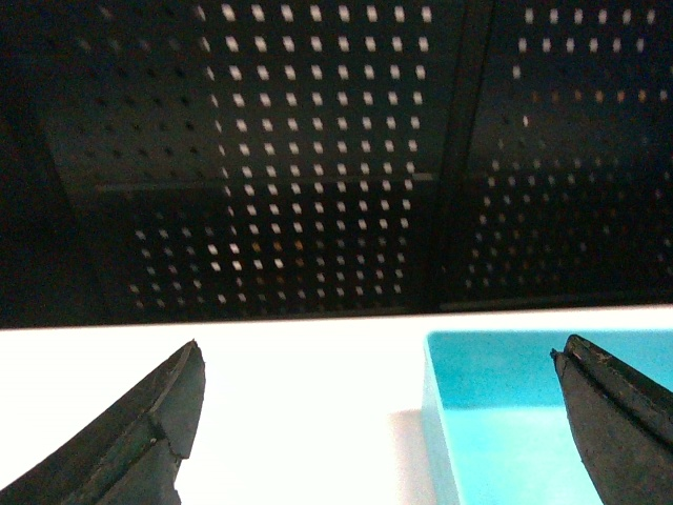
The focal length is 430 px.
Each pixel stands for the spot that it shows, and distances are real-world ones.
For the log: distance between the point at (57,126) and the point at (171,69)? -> roughly 19.0 cm
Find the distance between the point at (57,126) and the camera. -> About 60.3 cm.
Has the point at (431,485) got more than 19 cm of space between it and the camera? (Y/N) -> Y.
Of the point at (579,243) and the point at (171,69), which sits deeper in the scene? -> Looks like the point at (579,243).
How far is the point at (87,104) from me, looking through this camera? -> 59.0 cm from the camera.
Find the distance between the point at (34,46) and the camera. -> Approximately 54.5 cm.
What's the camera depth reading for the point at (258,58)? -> Roughly 57.9 cm.
